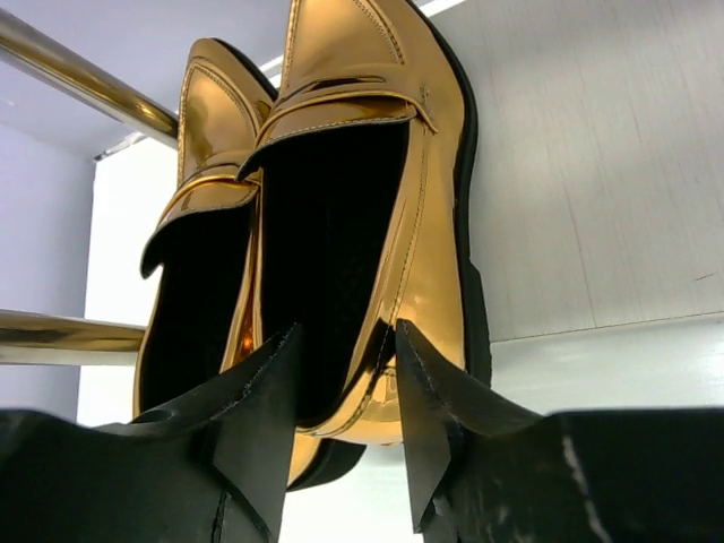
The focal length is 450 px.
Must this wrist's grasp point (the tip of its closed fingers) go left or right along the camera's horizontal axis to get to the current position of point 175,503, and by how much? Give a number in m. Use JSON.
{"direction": "left", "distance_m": 0.019}

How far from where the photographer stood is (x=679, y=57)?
226 millimetres

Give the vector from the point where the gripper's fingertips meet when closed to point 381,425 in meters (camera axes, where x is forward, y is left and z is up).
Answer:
(0.005, -0.011, -0.033)

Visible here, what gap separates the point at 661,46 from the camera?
0.757 ft

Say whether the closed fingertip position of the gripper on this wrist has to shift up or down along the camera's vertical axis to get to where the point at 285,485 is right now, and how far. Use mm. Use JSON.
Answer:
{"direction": "down", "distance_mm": 35}

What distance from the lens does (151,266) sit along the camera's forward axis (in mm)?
209

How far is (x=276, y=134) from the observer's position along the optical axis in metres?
0.175

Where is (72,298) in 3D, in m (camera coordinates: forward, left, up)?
(0.503, 0.331, -0.027)

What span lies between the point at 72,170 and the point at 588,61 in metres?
0.557

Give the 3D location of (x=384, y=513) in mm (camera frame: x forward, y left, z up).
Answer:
(285, -13, -153)

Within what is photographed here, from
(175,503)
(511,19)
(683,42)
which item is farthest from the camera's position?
(511,19)

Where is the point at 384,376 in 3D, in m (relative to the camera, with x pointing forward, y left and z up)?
(0.144, -0.006, -0.032)

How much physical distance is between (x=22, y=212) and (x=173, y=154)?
182 mm

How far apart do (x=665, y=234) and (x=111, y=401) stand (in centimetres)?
48.1

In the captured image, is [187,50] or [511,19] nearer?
[511,19]

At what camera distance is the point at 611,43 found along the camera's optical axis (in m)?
0.243

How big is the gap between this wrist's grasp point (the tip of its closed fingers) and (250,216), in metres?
0.073

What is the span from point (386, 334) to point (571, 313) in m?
0.148

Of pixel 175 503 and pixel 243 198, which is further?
pixel 243 198

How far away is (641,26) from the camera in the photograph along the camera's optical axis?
0.237m

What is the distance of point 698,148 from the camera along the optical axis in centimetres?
21.7

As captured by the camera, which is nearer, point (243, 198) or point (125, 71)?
point (243, 198)

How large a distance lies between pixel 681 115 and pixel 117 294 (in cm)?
49.7

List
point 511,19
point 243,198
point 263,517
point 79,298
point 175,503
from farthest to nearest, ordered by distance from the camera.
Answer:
point 79,298 > point 511,19 > point 243,198 > point 263,517 > point 175,503

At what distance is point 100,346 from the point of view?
0.227 metres

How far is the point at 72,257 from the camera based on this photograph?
0.514 m

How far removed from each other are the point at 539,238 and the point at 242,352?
17.4 cm
